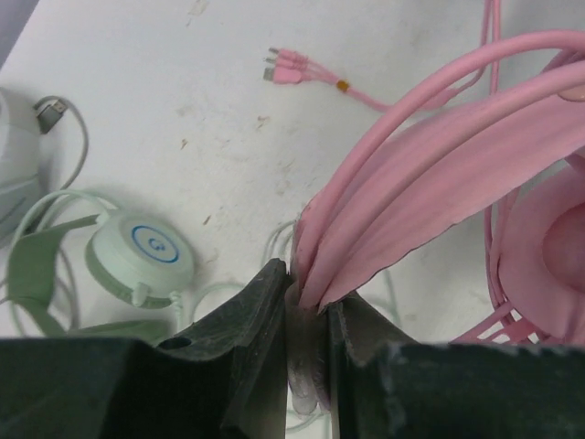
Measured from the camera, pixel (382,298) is 0.39m away.
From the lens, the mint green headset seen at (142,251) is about 0.38m away.
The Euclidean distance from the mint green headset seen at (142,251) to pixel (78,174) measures 0.19m.
